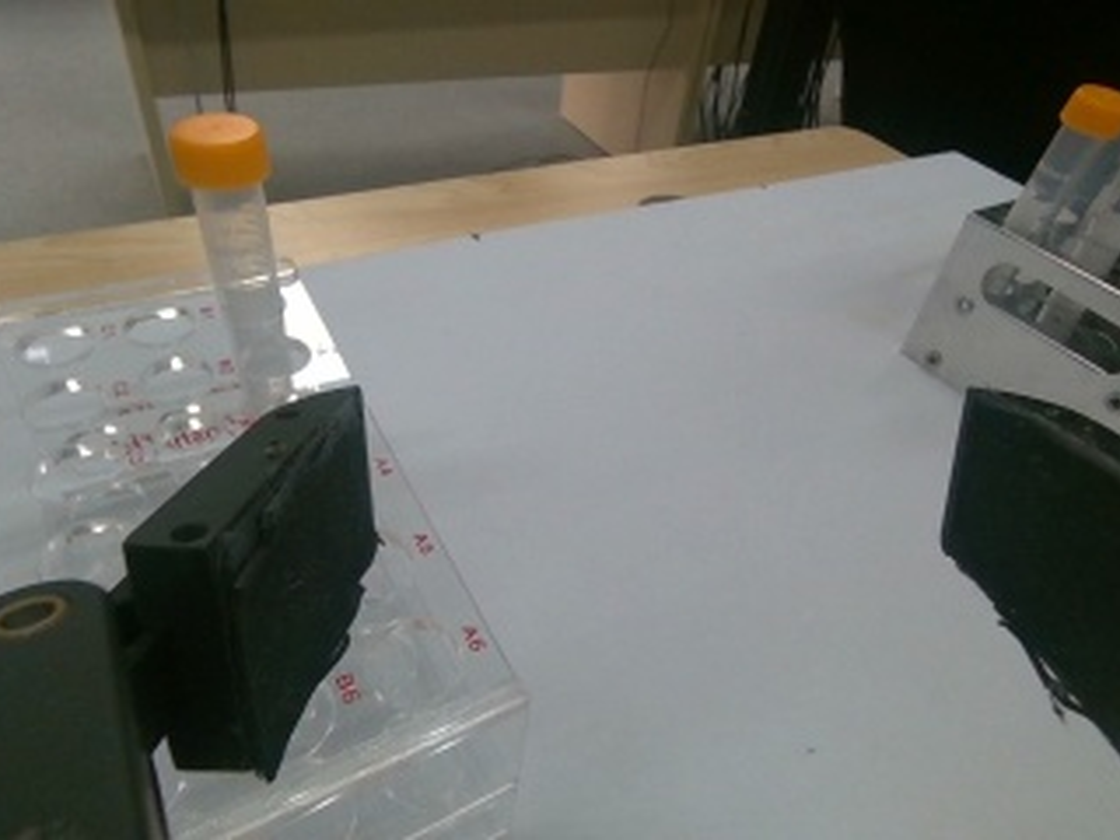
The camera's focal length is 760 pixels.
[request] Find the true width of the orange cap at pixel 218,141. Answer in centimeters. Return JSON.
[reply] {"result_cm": 2.1}
